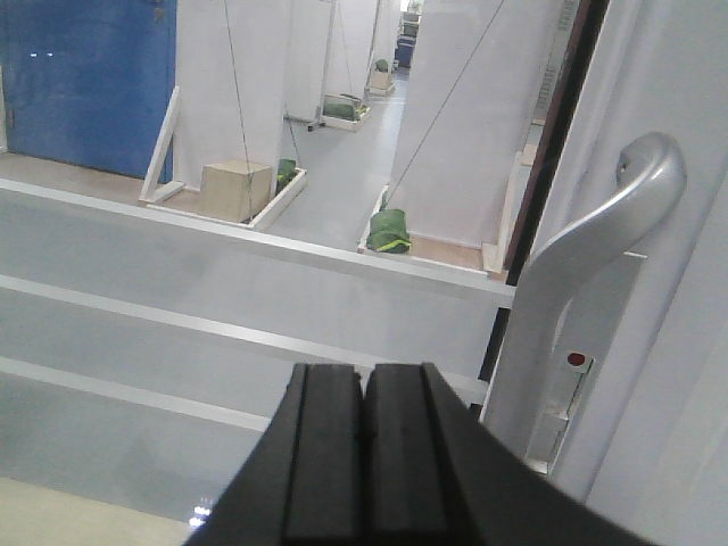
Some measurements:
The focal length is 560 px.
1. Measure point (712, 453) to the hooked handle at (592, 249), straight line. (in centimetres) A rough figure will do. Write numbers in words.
Eighteen centimetres
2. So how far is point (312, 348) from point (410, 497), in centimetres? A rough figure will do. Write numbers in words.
Twenty-nine centimetres
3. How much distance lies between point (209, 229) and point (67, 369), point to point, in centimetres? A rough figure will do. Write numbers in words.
Fifteen centimetres
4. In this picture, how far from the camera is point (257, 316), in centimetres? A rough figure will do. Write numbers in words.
Thirty-six centimetres
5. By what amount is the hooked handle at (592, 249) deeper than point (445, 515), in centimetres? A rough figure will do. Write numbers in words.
Seventeen centimetres
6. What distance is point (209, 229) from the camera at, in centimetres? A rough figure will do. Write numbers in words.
Thirty-four centimetres
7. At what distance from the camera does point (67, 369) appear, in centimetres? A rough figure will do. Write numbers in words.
Thirty-nine centimetres
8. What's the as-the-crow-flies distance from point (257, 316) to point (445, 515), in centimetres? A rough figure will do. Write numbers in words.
Thirty centimetres
